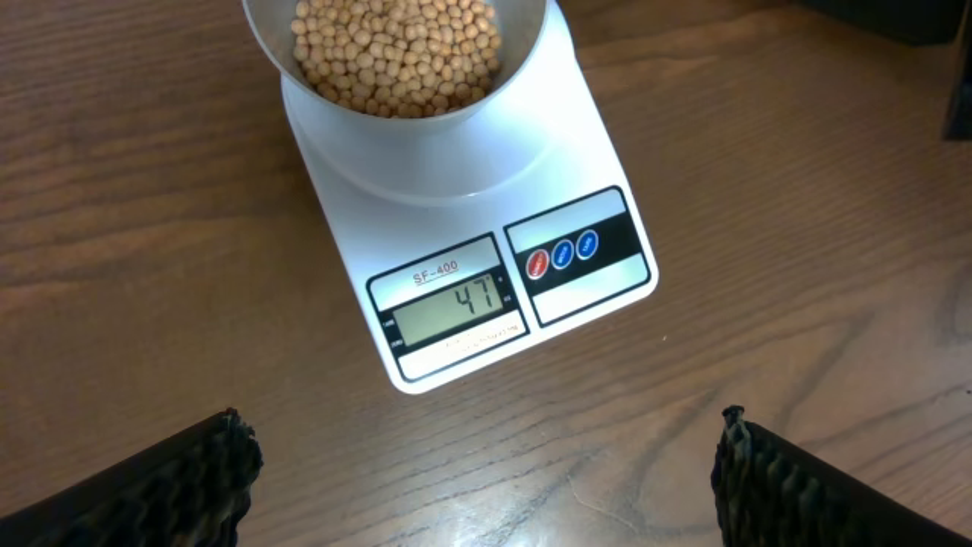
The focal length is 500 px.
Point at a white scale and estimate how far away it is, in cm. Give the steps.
Position in the image: (480, 210)
Endpoints: (321, 201), (592, 97)
Size in pixels = √((592 − 321)² + (201 − 97)²) = 290 px
True size ≈ 15.1 cm
Depth = focal length × true size / size in pixels = 500 × 15.1 / 290 = 26.0 cm
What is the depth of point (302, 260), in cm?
25.6
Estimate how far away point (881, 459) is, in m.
0.291
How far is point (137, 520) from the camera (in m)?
0.067
